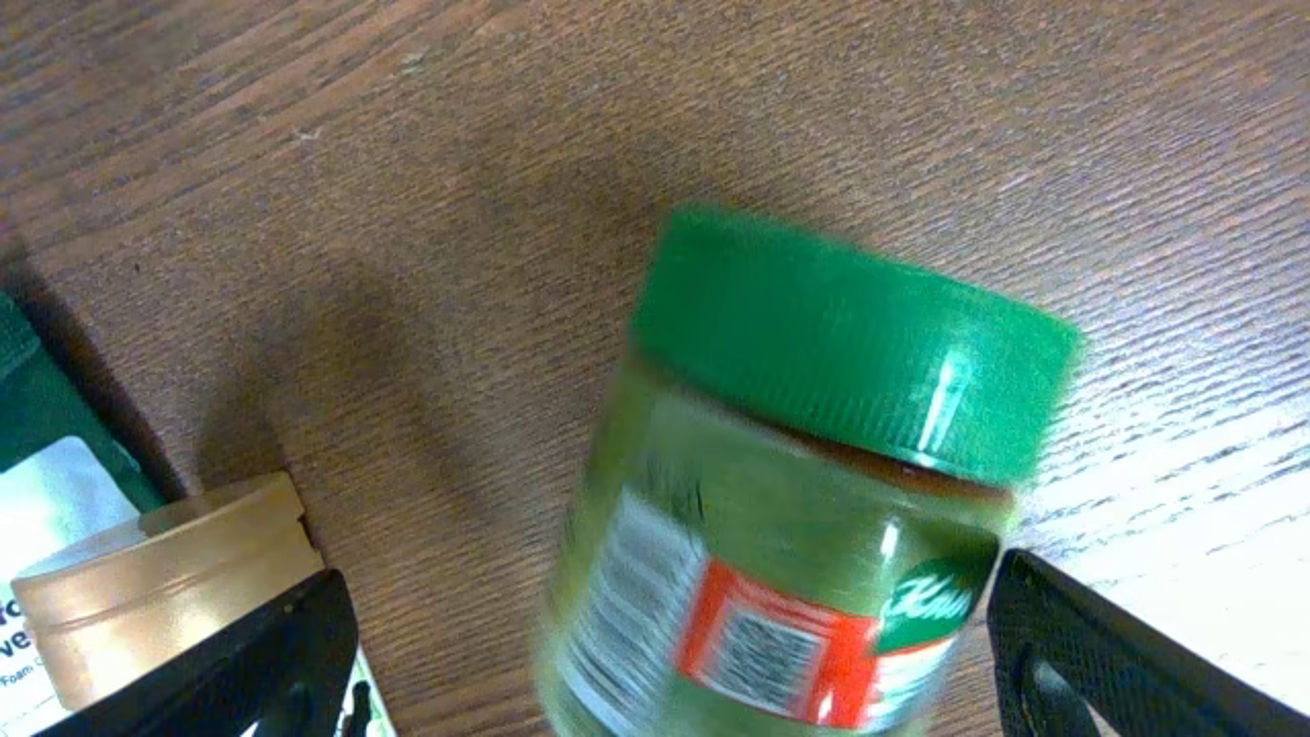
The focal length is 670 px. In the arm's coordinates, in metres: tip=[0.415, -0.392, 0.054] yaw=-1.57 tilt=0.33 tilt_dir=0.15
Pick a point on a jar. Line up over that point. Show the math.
Jar: pixel (834, 564)
Where the gripper would land: (649, 604)
Gap right in the picture: about 0.024 m
Gap up in the picture: about 0.010 m
Picture right, in the arm's axes = (cos(yaw), sin(yaw)) = (cos(-1.57), sin(-1.57)) = (0.001, -1.000)
Picture up, in the arm's axes = (-sin(yaw), cos(yaw)) = (1.000, 0.001)
Move = gap right * picture right + gap up * picture up = 0.024 * (0.001, -1.000) + 0.010 * (1.000, 0.001) = (0.010, -0.024) m
New position = tip + move = (0.415, -0.392) + (0.010, -0.024) = (0.425, -0.416) m
Length of the move = sqrt(0.010^2 + (-0.024)^2) = 0.026 m
Lined up already (within 0.02 m)? 0.026 >= 0.02, so no
